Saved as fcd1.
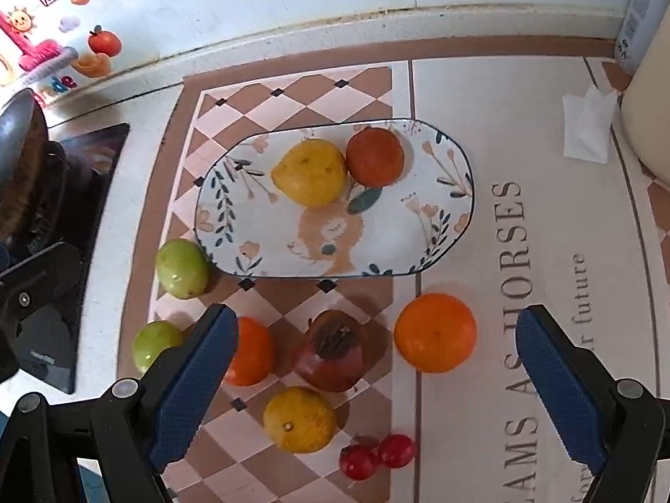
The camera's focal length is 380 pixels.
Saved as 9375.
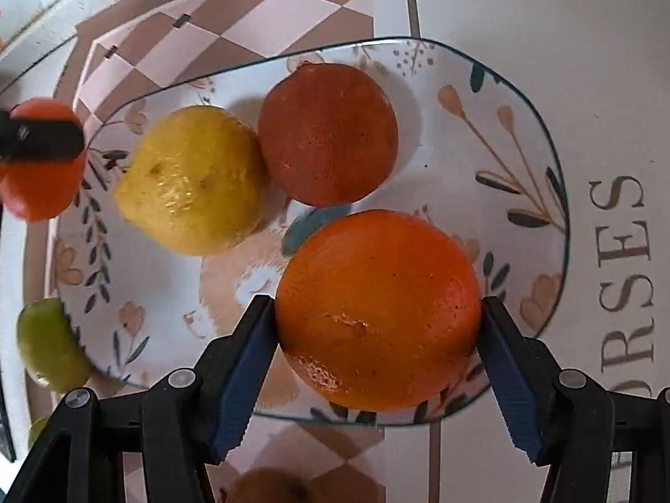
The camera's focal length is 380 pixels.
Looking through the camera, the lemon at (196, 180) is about 5.0 inches away.
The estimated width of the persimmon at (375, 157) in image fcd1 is 2.1 inches.
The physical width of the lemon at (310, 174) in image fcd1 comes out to 2.5 inches.
